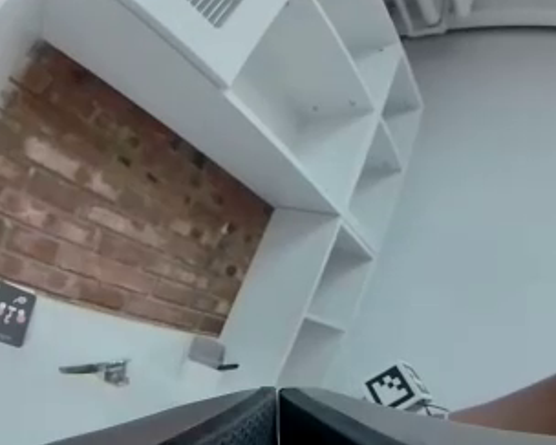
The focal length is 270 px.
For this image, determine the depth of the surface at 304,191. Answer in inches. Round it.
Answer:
about 25 inches
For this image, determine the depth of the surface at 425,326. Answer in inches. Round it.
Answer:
about 31 inches
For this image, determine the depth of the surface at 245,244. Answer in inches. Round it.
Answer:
about 35 inches
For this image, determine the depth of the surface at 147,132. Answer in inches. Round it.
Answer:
about 24 inches
